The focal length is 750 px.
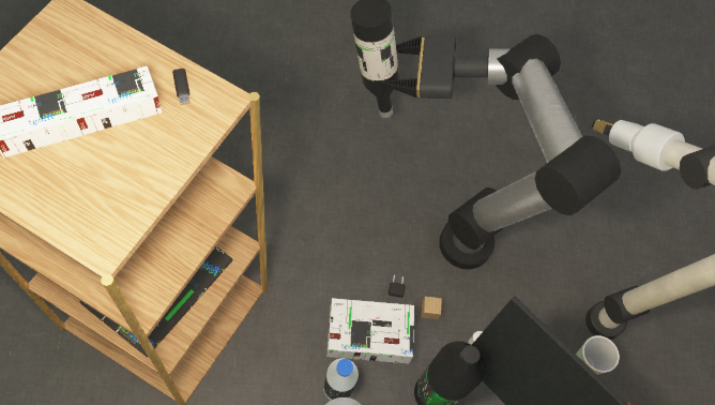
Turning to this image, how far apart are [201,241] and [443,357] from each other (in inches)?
18.73

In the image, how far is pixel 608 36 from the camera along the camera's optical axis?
196.8cm

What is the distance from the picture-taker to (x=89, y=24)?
0.958 metres

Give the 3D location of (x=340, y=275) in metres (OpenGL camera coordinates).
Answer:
(-0.036, -0.157, -1.614)

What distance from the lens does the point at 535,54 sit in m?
1.430

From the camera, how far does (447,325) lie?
1589 millimetres

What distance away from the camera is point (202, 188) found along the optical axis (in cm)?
113.6

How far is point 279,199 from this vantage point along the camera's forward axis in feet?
5.509

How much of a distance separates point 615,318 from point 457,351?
1.353 ft

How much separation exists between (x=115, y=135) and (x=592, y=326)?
1100 millimetres

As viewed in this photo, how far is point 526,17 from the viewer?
6.467 feet

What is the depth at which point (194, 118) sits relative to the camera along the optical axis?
91.3 cm

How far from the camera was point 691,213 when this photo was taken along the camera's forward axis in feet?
5.780

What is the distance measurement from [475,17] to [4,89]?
132.3cm

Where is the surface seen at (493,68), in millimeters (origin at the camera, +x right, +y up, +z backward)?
(259, 255, -1446)

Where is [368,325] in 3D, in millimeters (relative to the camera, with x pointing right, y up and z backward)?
(22, -246, -1513)
